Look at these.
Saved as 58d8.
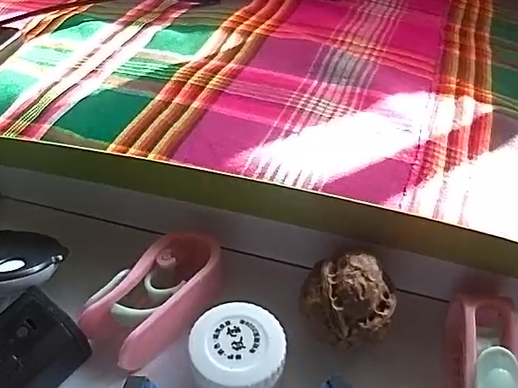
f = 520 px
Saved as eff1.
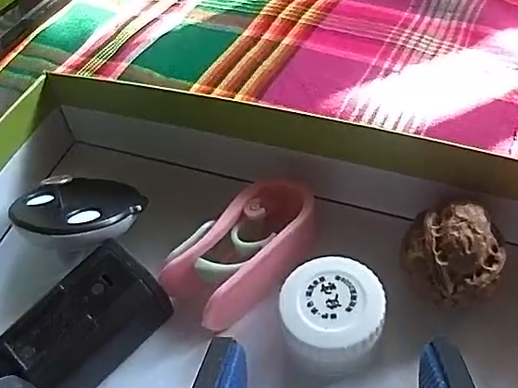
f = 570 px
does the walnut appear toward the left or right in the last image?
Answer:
right
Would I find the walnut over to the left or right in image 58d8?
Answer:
right
